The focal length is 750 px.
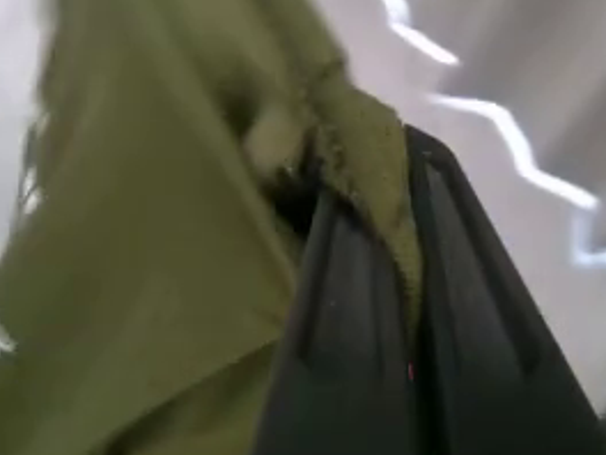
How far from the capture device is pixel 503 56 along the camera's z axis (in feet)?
4.620

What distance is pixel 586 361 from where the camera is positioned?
129.3cm

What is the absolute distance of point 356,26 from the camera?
1569 mm

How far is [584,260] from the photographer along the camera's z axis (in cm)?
141.6
